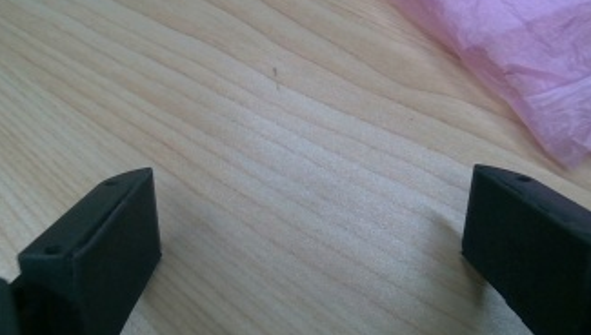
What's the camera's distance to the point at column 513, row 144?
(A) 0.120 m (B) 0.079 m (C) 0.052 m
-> A
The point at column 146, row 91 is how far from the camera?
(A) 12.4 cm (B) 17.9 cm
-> A
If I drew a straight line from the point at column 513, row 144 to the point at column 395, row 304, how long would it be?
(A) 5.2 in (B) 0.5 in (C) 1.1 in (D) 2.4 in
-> D
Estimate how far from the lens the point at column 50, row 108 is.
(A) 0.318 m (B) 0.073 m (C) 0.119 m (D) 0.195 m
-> C
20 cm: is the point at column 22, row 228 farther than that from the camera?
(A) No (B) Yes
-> A
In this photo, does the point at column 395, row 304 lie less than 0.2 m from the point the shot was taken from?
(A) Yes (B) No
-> A
